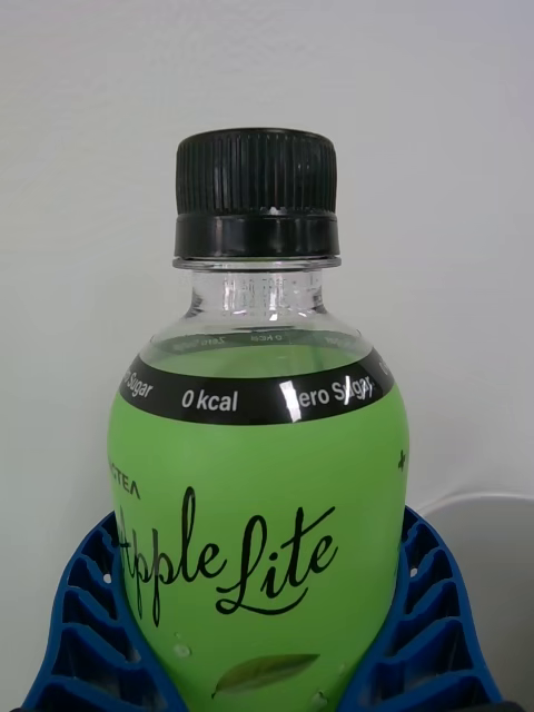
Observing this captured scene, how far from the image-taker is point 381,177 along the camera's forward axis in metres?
0.265

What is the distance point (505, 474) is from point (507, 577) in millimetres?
81

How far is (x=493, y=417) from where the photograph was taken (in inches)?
13.89

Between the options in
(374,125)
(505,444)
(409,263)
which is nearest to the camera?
(374,125)

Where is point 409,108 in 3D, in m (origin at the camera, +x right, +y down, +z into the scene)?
(0.088, -0.152, 0.264)

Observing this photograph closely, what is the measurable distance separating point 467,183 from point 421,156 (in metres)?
0.043

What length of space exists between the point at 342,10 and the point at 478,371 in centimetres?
25.4

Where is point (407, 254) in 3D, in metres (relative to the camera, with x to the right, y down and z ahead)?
(0.093, -0.068, 0.285)

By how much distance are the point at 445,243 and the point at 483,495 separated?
19.6 cm

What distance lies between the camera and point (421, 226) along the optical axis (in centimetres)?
28.5

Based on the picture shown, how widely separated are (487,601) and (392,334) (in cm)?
23.8

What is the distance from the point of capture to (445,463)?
13.44 inches

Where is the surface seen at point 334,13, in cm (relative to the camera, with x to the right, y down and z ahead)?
(3.7, -18.7, 23.5)

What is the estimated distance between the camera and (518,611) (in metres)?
0.351

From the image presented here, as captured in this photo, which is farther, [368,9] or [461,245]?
[461,245]

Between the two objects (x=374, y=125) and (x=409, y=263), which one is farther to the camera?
(x=409, y=263)

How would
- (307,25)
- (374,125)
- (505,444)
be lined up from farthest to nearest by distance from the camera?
(505,444)
(374,125)
(307,25)

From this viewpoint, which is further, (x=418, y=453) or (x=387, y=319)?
(x=418, y=453)

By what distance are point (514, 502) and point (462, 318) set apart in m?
0.149

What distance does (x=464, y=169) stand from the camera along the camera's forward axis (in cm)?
28.9

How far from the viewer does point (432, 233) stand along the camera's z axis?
28.9cm

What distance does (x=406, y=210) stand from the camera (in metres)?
0.278

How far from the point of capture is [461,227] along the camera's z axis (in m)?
0.298
